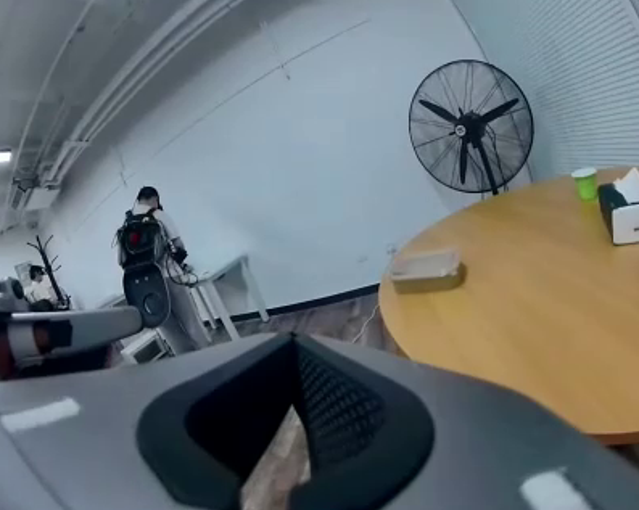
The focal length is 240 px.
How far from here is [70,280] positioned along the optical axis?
360.8 centimetres

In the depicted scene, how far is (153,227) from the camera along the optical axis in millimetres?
1511

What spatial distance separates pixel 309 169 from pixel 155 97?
6.358 feet

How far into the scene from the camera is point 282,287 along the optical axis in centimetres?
233.2

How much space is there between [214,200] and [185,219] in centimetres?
46.4

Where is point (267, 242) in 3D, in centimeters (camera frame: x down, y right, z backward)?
(-11.3, -47.0, -219.9)

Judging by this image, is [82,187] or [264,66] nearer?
[264,66]

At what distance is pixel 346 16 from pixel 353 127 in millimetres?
925

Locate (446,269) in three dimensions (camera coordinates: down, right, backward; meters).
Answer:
(0.036, 0.271, -0.501)

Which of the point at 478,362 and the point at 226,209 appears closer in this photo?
the point at 478,362

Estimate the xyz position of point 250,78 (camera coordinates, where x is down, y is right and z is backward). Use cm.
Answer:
(-151.0, -57.6, -170.0)

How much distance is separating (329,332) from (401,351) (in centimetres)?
154.2

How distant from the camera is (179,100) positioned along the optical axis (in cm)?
189.2

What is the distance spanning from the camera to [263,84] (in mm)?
1702

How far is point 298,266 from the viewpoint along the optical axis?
87.25 inches

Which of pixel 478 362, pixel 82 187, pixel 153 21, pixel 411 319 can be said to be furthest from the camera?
pixel 82 187

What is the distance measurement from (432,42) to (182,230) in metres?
2.877

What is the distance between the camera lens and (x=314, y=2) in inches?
53.45

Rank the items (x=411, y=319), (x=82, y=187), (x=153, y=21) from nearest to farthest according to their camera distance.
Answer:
1. (x=411, y=319)
2. (x=153, y=21)
3. (x=82, y=187)

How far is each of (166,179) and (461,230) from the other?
2673 millimetres

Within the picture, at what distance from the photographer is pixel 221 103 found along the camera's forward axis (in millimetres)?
1828

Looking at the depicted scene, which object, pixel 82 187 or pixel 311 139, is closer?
pixel 311 139

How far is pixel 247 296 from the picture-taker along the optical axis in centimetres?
241.6
